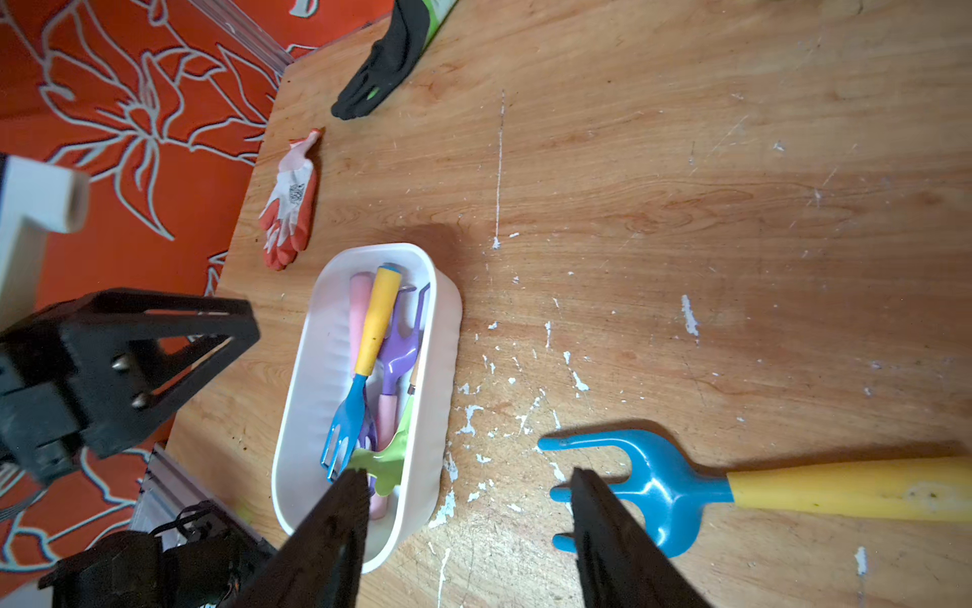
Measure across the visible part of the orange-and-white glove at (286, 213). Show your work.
Real size ≈ 20.3 cm
Endpoints: (279, 270), (296, 140)
Apparent size = sqrt((296 - 279)^2 + (270 - 140)^2) = 131 px
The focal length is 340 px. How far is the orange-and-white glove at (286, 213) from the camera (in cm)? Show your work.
Distance = focal length * real size / apparent size = 340 * 20.3 / 131 = 52.7 cm
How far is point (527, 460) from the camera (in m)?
0.27
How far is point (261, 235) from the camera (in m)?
0.58
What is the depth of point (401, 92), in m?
0.48
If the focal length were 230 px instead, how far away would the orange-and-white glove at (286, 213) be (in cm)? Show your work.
Distance = focal length * real size / apparent size = 230 * 20.3 / 131 = 35.6 cm
